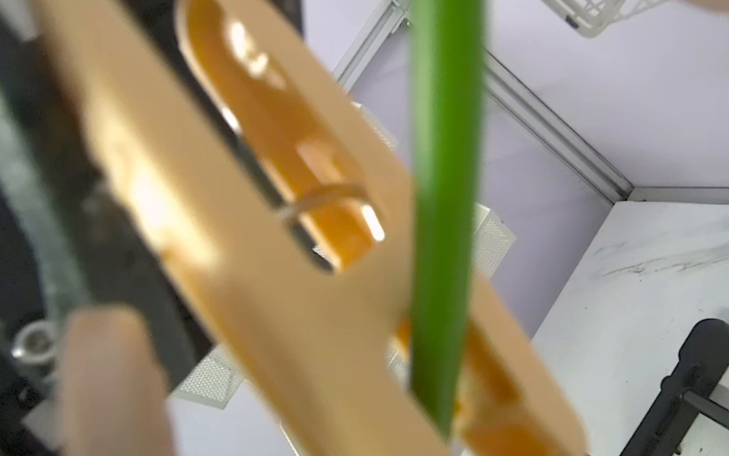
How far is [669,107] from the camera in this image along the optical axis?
50.9 cm

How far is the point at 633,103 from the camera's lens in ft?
1.790

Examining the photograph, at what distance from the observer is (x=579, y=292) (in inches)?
25.67

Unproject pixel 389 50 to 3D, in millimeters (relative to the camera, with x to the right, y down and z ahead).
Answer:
(34, -213, 673)

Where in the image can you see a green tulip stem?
[440,101]

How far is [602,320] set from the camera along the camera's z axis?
58.3 centimetres

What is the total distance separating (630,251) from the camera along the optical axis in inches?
23.91

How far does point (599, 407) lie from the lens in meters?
0.510

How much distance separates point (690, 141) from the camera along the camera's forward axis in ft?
1.737

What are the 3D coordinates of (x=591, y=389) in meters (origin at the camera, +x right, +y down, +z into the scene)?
(0.241, 0.160, 0.536)

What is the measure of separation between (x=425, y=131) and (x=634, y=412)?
0.520 m

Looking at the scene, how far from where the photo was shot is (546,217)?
728 millimetres
